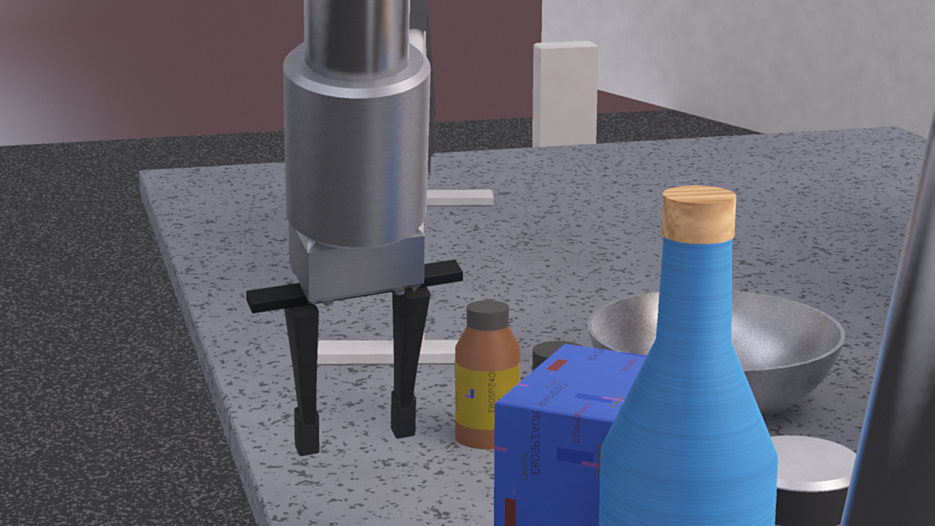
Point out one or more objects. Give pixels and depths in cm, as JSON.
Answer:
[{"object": "bottle", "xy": [483, 371], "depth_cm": 121.6}]

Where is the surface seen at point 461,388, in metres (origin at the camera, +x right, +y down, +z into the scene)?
(-0.004, 0.089, 1.229)

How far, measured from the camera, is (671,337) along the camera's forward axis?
2.370 feet

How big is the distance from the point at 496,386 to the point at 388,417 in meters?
0.110

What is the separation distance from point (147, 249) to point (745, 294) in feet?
9.937

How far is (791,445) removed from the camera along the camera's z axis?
1150 mm

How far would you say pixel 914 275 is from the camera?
1.554ft

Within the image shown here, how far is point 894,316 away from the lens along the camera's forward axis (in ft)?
1.592

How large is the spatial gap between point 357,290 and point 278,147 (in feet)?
14.985

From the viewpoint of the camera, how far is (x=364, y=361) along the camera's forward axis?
1398 millimetres

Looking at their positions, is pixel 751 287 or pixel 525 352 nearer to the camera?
pixel 525 352

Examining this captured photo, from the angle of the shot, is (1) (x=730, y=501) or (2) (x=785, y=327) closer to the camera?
(1) (x=730, y=501)

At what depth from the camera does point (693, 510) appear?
0.716 metres

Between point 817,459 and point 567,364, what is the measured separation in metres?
0.319

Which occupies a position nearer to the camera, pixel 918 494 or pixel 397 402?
pixel 918 494

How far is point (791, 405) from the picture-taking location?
1263 mm

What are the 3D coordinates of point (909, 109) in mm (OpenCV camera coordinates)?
(1267, -441, 4987)

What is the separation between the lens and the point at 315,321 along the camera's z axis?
0.797 metres
